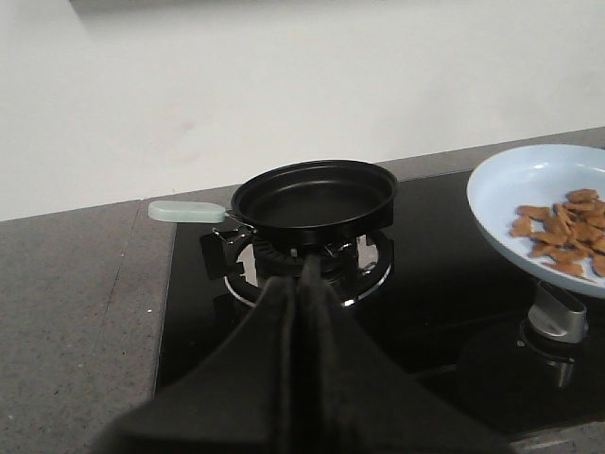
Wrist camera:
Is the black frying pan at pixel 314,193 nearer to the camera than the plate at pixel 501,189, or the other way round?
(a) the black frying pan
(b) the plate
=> b
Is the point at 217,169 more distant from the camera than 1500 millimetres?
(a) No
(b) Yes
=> a
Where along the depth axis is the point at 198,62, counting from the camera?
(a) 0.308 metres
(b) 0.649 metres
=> b
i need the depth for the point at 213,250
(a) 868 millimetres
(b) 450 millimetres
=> b
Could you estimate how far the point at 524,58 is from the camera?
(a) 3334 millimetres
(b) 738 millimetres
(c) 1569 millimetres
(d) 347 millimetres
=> b
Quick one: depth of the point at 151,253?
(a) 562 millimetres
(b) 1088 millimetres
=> a
